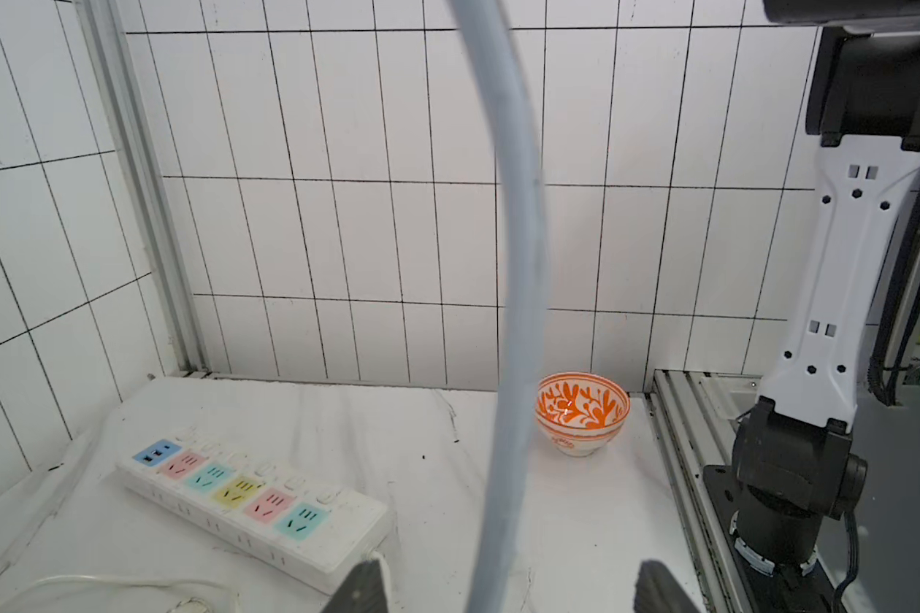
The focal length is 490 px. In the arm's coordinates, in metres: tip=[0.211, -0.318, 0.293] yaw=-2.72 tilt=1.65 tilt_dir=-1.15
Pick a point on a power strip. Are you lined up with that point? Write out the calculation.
Power strip: at (306, 524)
Going straight down, the gripper lands: below the image
Error right in the image ≈ -0.175 m
Error up in the image ≈ 0.262 m
Image right, in the arm's axes = (cos(yaw), sin(yaw)) = (cos(-2.72), sin(-2.72)) = (-0.912, -0.409)
Image up, in the arm's axes = (-sin(yaw), cos(yaw)) = (0.409, -0.912)
Move = error right × image right + error up × image up = -0.175 × (-0.912, -0.409) + 0.262 × (0.409, -0.912) = (0.267, -0.167) m
Target = tip + move = (0.211, -0.318) + (0.267, -0.167) = (0.478, -0.485) m
Length of the move = √(0.267² + (-0.167)²) = 0.315 m
Lined up (within 0.02 m)? 0.315 ≥ 0.02, so no
